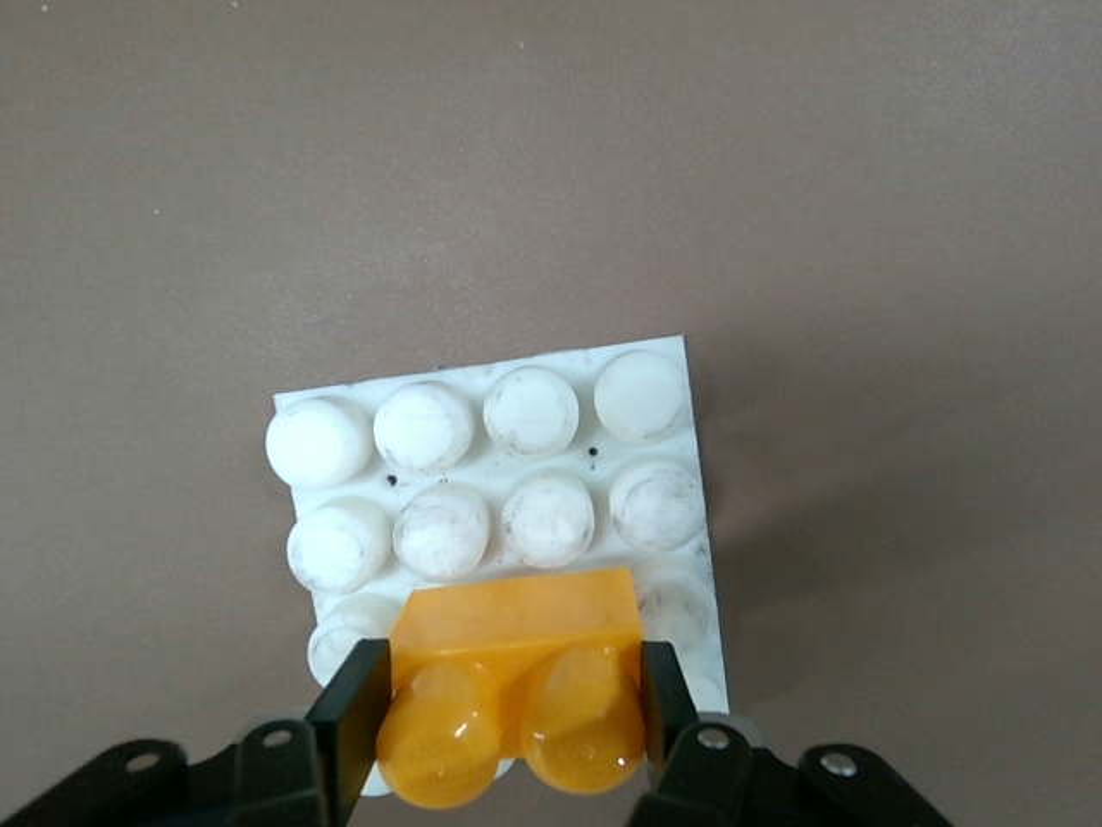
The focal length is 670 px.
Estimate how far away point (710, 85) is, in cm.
19.7
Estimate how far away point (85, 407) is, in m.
0.213
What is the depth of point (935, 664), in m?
0.217
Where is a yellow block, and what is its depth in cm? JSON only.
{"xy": [519, 667], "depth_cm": 15.3}
